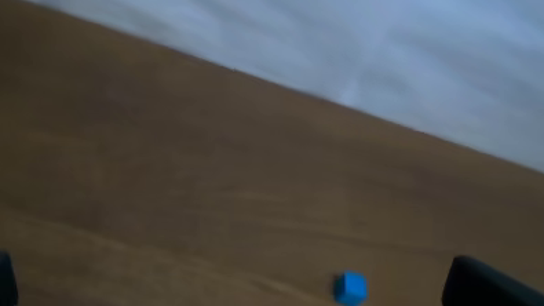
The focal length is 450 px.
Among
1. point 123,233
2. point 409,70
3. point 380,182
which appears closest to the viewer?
point 123,233

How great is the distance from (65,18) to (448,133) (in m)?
0.722

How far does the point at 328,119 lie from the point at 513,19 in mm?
319

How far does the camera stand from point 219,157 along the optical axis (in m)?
0.623

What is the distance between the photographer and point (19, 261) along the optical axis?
1.382ft

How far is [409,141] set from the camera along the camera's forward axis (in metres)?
0.839

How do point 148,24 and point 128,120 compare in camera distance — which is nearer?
point 128,120

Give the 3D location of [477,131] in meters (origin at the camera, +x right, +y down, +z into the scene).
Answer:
(0.381, -0.042, 0.877)

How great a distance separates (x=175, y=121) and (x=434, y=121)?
0.496 metres

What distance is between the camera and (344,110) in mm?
826

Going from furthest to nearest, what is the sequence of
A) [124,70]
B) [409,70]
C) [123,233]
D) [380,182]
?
[409,70]
[380,182]
[124,70]
[123,233]

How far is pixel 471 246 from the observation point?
27.99 inches

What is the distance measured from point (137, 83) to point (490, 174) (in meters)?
0.658

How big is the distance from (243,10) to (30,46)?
0.332 metres

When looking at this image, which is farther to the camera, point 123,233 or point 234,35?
point 234,35

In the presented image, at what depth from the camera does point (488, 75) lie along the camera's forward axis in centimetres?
78.5

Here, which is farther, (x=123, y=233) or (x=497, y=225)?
(x=497, y=225)

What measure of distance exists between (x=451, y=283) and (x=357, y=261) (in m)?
0.516

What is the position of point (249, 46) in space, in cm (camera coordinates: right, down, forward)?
(-3.9, -18.4, 75.8)

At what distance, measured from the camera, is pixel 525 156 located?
91.7 cm

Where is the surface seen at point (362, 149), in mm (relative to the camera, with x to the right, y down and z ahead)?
(149, -7, 767)

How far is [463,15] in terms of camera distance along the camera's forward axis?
70.8 cm

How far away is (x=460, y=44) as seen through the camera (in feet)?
2.444
